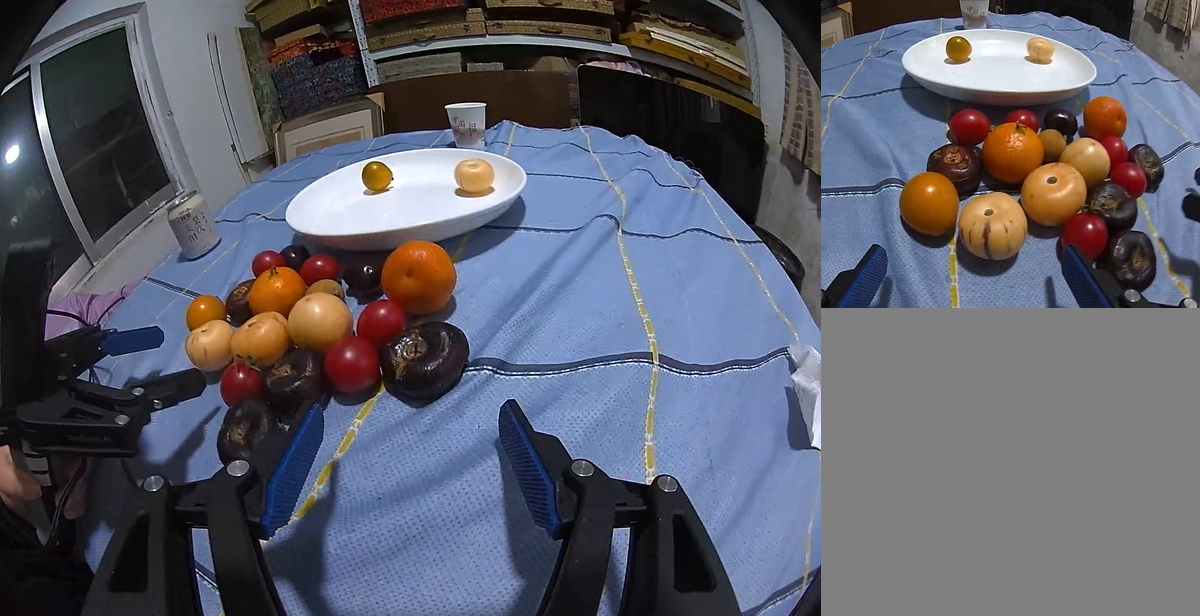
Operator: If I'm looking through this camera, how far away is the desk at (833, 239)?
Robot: The image puts the desk at (833, 239) at a depth of 12.2 cm.
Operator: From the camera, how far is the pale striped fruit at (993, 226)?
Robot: The distance from the camera to the pale striped fruit at (993, 226) is 11.6 cm.
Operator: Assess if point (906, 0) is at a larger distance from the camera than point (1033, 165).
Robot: yes
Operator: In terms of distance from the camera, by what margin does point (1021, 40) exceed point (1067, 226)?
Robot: The front-to-back separation from point (1067, 226) back to point (1021, 40) is 25.0 cm.
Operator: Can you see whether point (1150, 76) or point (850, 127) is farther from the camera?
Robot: Ranking point (1150, 76) and point (850, 127) by depth, the farther comes out as point (1150, 76).
